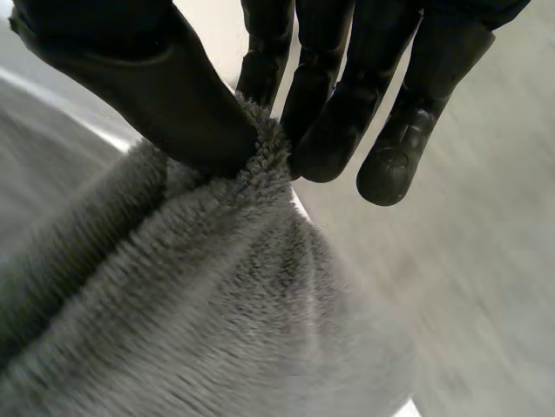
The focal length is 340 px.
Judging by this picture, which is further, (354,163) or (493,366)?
(354,163)

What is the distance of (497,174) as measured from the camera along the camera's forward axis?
1.763 feet

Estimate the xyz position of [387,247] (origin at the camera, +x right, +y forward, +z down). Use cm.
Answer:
(19.2, 60.1, 6.8)

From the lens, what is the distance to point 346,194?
2.170 feet

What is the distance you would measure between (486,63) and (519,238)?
30.0 centimetres

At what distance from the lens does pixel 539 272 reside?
485 millimetres

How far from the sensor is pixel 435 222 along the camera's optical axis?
22.42 inches

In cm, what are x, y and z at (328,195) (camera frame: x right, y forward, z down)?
(10.0, 68.0, -2.5)

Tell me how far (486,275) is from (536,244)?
7.9 centimetres

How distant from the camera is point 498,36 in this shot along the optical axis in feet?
1.895

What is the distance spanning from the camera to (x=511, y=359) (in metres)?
0.481

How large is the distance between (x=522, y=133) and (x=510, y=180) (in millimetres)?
76

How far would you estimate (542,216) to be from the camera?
496mm

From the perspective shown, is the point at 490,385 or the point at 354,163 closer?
the point at 490,385

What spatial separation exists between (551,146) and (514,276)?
202 millimetres

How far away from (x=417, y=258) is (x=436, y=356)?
0.496 feet

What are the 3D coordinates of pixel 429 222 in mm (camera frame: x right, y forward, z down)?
(253, 574, 23)

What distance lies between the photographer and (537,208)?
0.502 m

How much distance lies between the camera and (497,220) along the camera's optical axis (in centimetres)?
52.5

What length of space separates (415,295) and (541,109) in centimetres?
34.7
